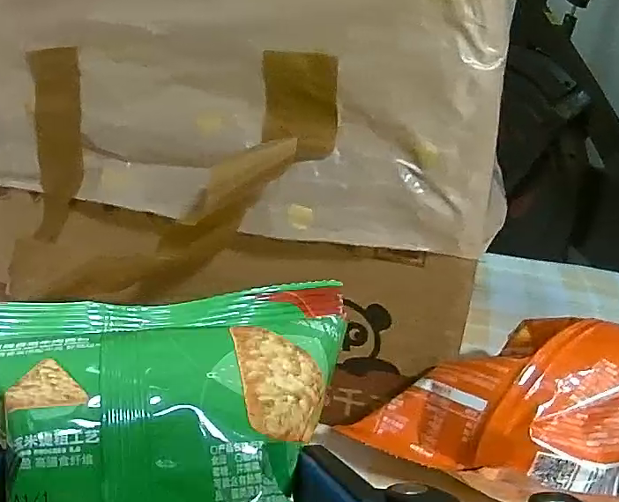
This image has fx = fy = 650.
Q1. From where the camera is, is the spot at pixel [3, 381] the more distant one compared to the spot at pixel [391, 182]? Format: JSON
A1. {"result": false}

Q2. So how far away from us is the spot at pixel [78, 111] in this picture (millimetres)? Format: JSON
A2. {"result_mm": 266}

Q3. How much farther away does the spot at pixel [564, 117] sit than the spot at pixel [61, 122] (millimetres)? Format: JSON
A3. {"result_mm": 924}

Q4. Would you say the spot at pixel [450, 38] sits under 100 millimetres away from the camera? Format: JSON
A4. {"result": false}

